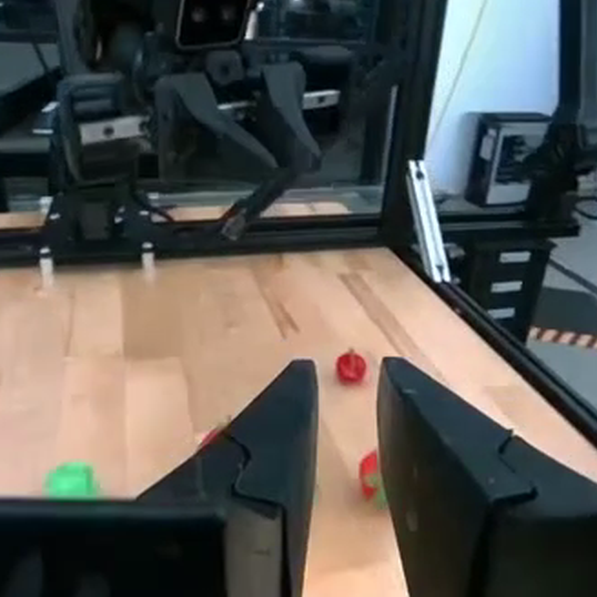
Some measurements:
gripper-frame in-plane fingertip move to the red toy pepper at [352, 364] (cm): 4 right, then 17 down
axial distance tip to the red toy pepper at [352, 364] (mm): 333
